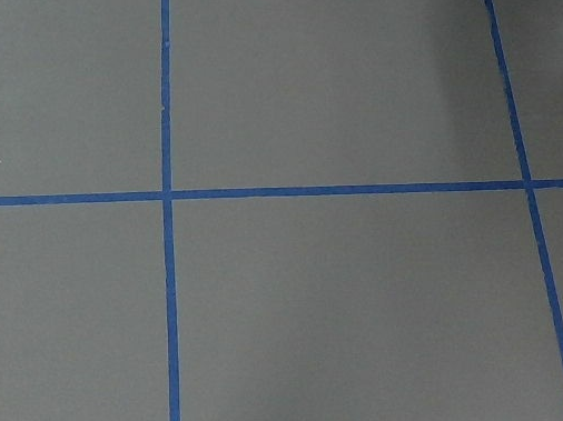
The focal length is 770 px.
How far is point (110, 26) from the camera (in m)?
0.920
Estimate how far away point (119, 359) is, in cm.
76.2
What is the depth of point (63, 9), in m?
0.922
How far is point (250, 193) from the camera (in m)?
0.842
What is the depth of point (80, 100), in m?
0.878
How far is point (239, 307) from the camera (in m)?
0.787
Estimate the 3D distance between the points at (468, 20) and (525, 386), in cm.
42.6
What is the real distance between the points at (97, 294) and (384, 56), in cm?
43.1
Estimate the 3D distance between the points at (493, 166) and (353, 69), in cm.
19.3
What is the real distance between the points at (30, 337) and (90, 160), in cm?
19.4
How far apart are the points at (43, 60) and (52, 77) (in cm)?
2.2
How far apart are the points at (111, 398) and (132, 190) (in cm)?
21.2
